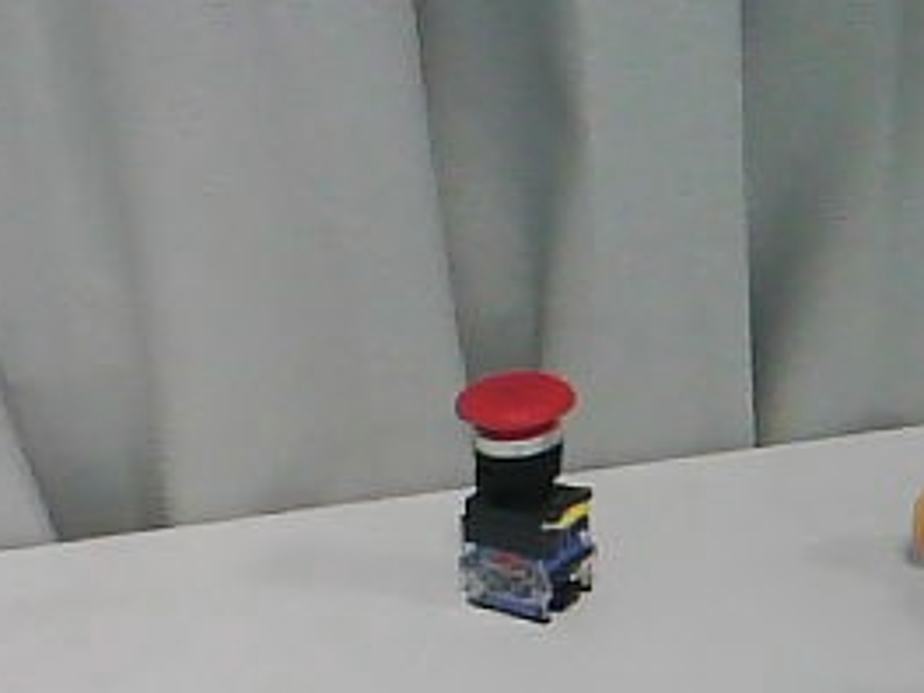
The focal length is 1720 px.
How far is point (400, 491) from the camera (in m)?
0.687
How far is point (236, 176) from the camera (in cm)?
61.8
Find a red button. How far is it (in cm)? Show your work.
Pixel: (512, 404)
Edge pixels: (456, 406), (572, 406)
Size in the image = 572 - 456 = 116 px
Physical size ≈ 3.7 cm
Depth = focal length · physical size / size in the image = 1720 · 3.7 / 116 = 54.9 cm
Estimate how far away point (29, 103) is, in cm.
62.8
